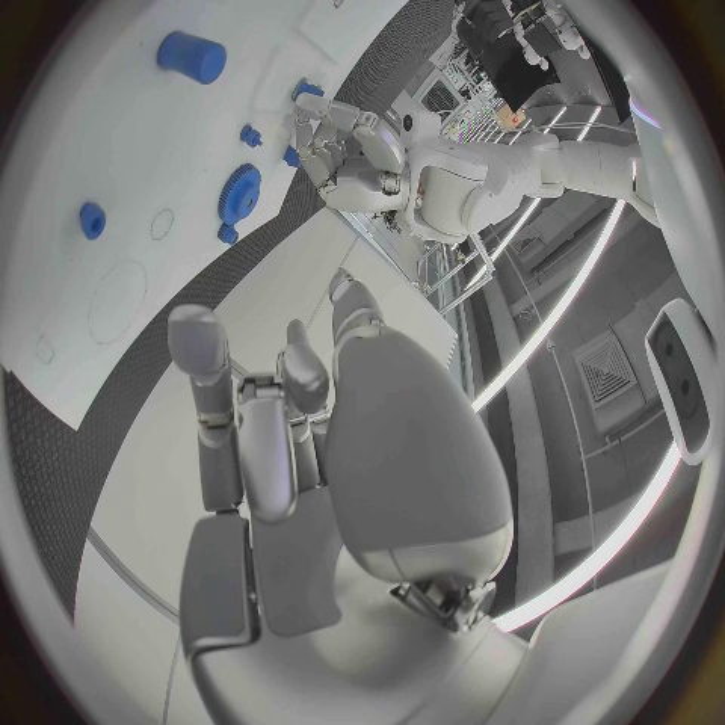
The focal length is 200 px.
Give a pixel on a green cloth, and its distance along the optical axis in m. no green cloth visible
depth of the spot at pixel (524,402)
In m, please. A rough figure will do. Number only. 2.05
Okay, the gear near (240,191) versus the spot at pixel (337,240): which one's closer to the camera? gear near (240,191)
